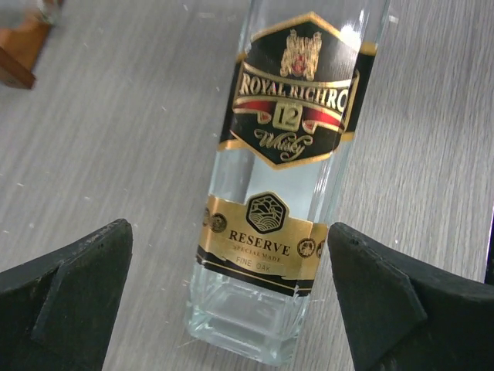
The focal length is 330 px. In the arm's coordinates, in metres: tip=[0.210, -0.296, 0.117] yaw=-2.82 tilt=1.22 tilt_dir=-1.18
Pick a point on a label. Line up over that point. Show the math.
Label: pixel (260, 246)
Spot straight below the gripper: (236, 235)
Error right in the image ≈ 0.012 m
Error up in the image ≈ -0.006 m
Image right, in the arm's axes = (cos(yaw), sin(yaw)) = (cos(-2.82), sin(-2.82)) = (-0.949, -0.316)
Image up, in the arm's axes = (-sin(yaw), cos(yaw)) = (0.316, -0.949)
Move = error right × image right + error up × image up = 0.012 × (-0.949, -0.316) + (-0.006) × (0.316, -0.949) = (-0.013, 0.002) m
Goal = tip + move = (0.210, -0.296) + (-0.013, 0.002) = (0.197, -0.294) m
Length of the move = √((-0.013)² + 0.002²) = 0.013 m
Lined up to begin with (within 0.02 m)? 0.013 < 0.02, so yes
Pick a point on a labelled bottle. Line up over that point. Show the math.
Labelled bottle: pixel (308, 42)
Spot straight below the gripper: (236, 235)
Error right in the image ≈ 0.040 m
Error up in the image ≈ 0.082 m
Image right, in the arm's axes = (cos(yaw), sin(yaw)) = (cos(-2.82), sin(-2.82)) = (-0.949, -0.316)
Image up, in the arm's axes = (-sin(yaw), cos(yaw)) = (0.316, -0.949)
Move = error right × image right + error up × image up = 0.040 × (-0.949, -0.316) + 0.082 × (0.316, -0.949) = (-0.012, -0.090) m
Goal = tip + move = (0.210, -0.296) + (-0.012, -0.090) = (0.198, -0.386) m
Length of the move = √((-0.012)² + (-0.090)²) = 0.091 m
Lined up to begin with (within 0.02 m)? 0.091 ≥ 0.02, so no
